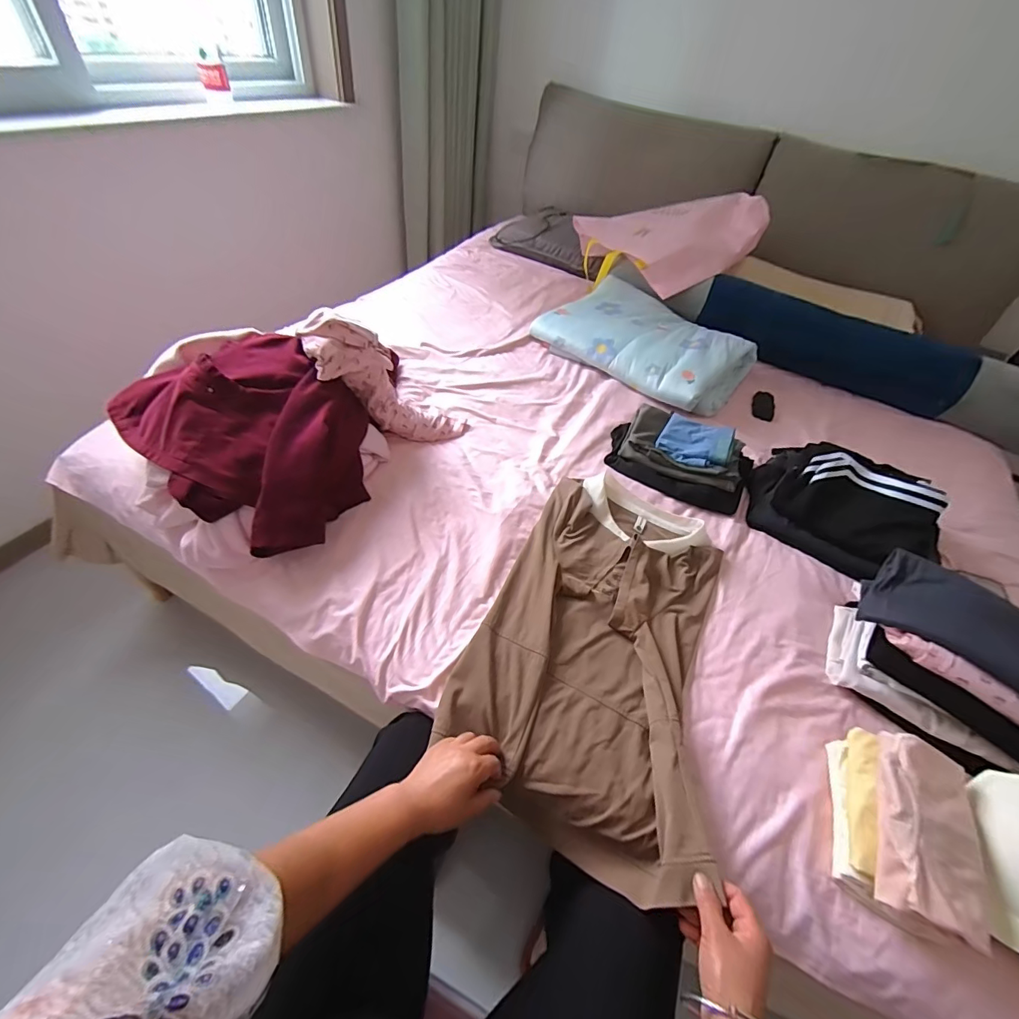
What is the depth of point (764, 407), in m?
1.200
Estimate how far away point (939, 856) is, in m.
0.504
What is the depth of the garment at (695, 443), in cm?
96.1
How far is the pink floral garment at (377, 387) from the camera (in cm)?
90.2
